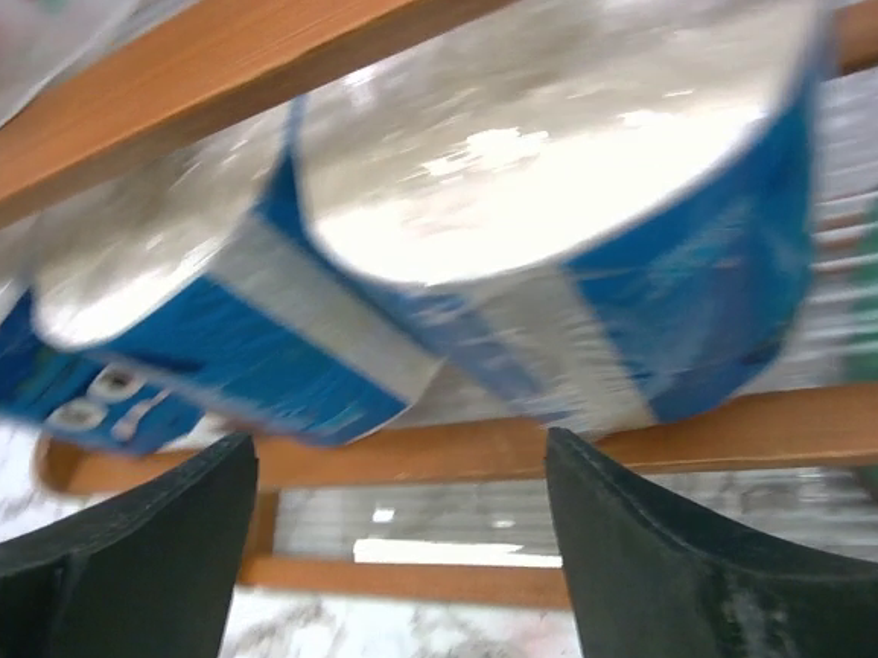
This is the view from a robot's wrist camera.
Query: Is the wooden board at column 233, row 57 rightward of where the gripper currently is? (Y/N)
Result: N
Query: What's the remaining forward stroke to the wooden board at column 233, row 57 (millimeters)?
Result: 23 mm more.
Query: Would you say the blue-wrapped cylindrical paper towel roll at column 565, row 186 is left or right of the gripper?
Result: Right, no doubt.
